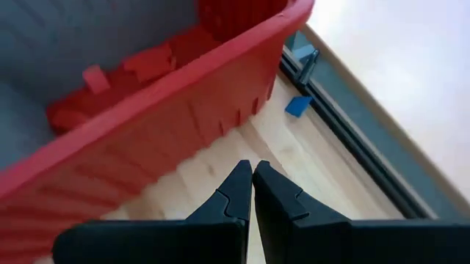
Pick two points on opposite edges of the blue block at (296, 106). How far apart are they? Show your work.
Real span ≈ 3.8 cm
Endpoints: (291, 114), (305, 96)
Span in the image = sqrt((305 - 291)^2 + (114 - 96)^2) = 23 px
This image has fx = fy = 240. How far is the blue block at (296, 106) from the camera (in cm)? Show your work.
Depth = focal length * real span / span in the image = 240 * 3.8 / 23 = 39.7 cm
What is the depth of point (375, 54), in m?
0.40
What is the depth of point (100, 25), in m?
0.36
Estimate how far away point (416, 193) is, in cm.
33.9
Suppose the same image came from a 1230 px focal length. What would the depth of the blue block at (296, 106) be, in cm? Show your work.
Depth = focal length * real span / span in the image = 1230 * 3.8 / 23 = 203.2 cm
